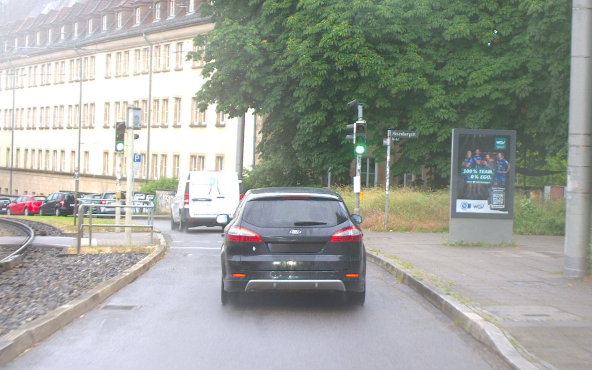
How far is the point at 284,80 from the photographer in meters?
54.9

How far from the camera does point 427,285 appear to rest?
19.1m

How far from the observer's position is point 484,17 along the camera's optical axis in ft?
167

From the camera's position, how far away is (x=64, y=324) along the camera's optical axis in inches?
536

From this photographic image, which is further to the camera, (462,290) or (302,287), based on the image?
(462,290)

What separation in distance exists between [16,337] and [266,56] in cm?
4307

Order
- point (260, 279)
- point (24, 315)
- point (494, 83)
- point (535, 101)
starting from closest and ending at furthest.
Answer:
point (24, 315) → point (260, 279) → point (494, 83) → point (535, 101)

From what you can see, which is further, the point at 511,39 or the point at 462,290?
the point at 511,39

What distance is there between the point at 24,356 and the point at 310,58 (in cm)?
3975

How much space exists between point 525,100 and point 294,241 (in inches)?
1358

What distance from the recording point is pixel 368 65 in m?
49.6

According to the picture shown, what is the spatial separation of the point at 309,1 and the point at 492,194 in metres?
22.4

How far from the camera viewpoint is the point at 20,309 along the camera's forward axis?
594 inches

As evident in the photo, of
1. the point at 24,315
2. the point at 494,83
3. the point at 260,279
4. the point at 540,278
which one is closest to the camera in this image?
the point at 24,315

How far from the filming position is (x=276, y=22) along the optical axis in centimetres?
5492

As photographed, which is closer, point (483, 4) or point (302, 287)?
point (302, 287)

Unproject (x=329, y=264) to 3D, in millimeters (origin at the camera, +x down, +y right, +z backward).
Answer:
(924, 396, -15904)

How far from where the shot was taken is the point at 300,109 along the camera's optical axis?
54.5m

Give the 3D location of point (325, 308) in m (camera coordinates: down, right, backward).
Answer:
(1.47, 0.35, -16.39)

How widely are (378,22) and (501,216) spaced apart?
796 inches

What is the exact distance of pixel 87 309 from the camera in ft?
50.0

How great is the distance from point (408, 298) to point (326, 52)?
123 feet

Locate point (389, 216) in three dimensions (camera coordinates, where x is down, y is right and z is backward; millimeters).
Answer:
(922, 2720, -39841)
